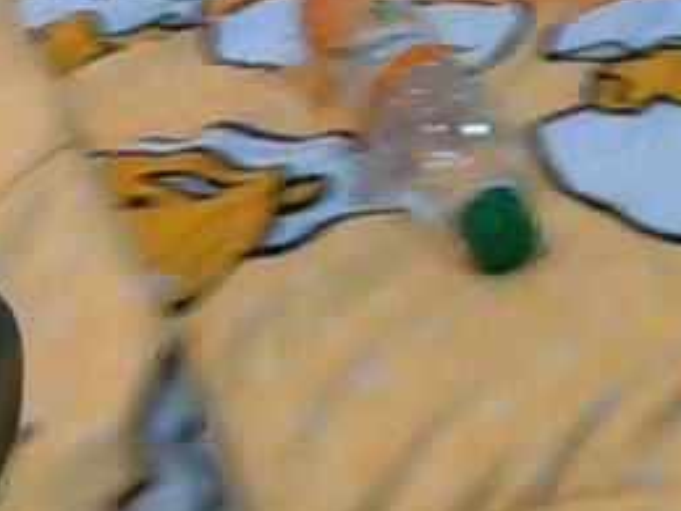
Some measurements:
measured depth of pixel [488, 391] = 323 mm
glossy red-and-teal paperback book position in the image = glossy red-and-teal paperback book not visible
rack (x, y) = rack not visible
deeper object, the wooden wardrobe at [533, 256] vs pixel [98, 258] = not in frame
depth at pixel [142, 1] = 632 mm
